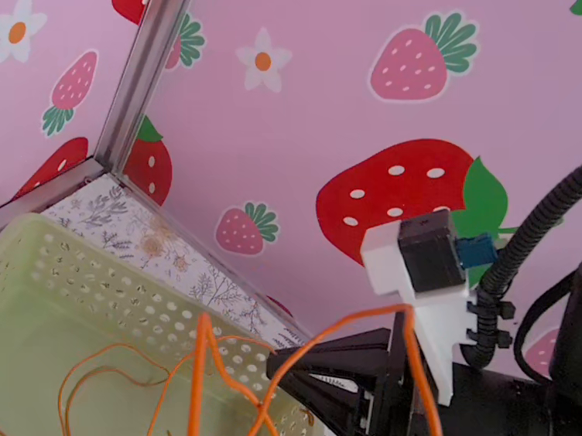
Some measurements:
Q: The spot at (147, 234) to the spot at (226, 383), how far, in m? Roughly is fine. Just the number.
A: 0.19
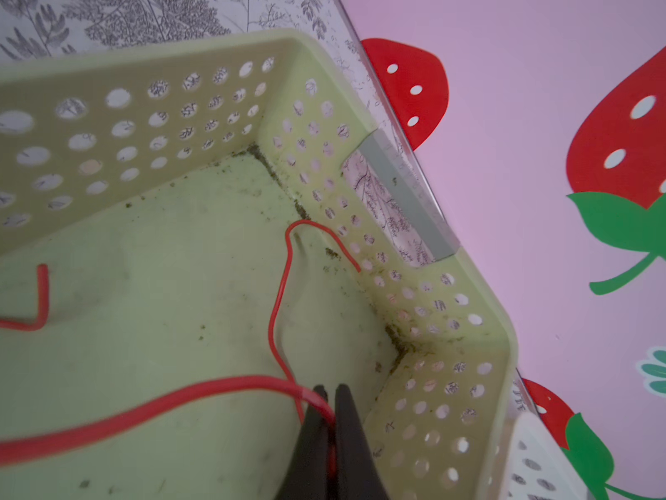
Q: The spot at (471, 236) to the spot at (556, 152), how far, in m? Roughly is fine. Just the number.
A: 0.11
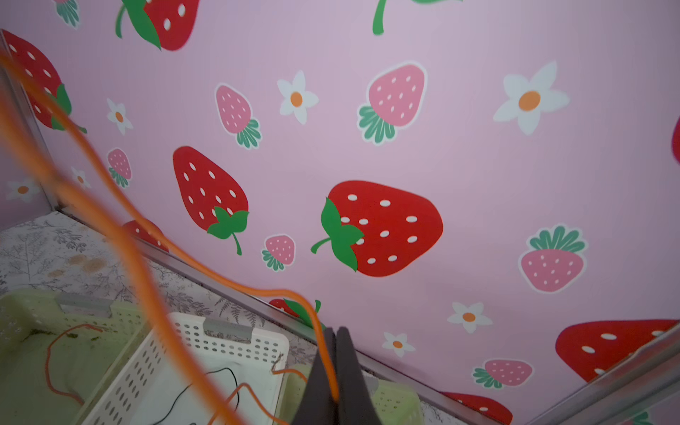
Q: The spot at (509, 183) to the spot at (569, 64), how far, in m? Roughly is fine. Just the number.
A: 0.12
